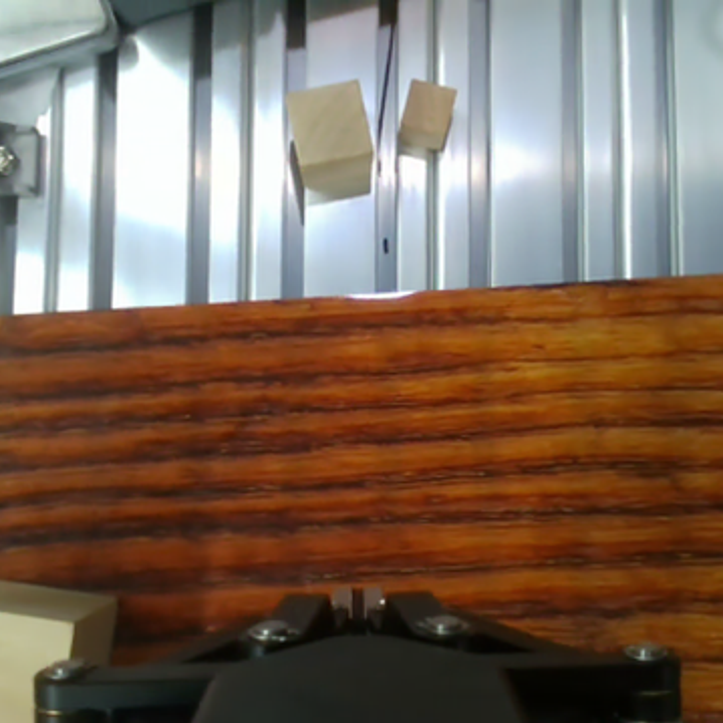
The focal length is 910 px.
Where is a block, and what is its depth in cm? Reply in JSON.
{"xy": [325, 109], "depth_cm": 36.2}
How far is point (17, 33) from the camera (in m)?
0.38
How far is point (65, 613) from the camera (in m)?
0.33
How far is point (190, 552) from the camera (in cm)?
37.3
